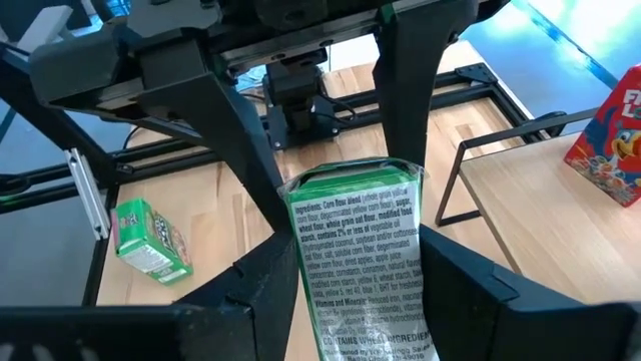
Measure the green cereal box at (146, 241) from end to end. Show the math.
Real span ≈ 13.4 cm
Edge pixels: (113, 212), (185, 276)
Span in pixels = √((185 - 113)² + (276 - 212)²) = 96 px
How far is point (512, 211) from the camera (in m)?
0.33
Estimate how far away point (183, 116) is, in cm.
11.3
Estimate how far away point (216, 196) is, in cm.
56.4
